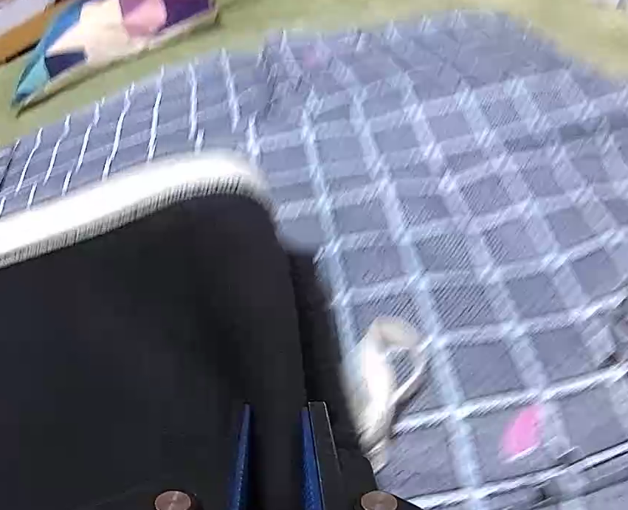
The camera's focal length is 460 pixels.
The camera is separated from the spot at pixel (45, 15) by thirty-two inches.
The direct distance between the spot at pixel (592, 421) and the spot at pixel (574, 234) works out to five inches.
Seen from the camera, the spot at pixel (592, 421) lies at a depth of six inches.
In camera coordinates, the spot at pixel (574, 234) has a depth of nine inches.
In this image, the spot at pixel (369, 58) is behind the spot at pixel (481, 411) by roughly ten inches.
